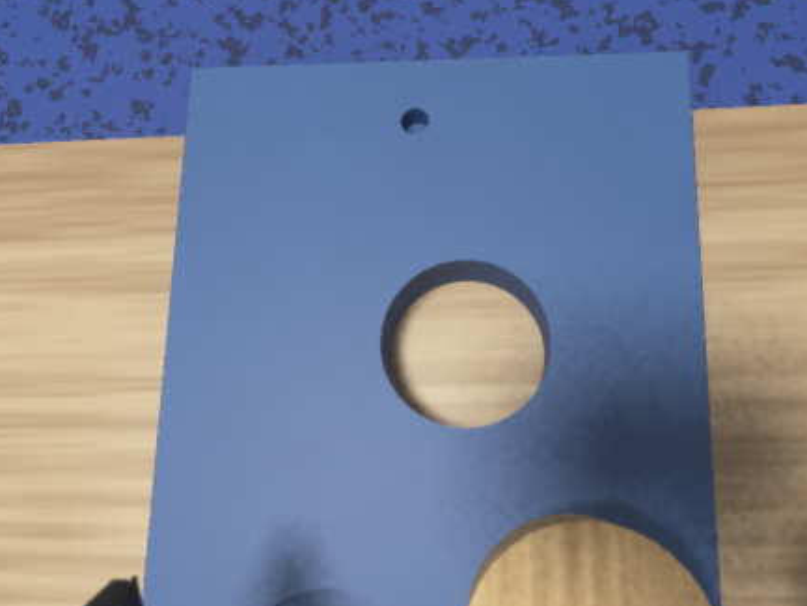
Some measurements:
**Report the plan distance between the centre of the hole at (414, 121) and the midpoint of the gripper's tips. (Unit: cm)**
11.1 centimeters

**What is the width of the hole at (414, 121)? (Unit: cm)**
0.7 centimeters

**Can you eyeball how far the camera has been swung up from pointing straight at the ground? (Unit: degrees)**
15 deg

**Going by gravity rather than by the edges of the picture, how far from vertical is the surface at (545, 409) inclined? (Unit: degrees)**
90 deg

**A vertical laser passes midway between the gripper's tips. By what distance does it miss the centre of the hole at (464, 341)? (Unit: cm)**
5.3 centimeters

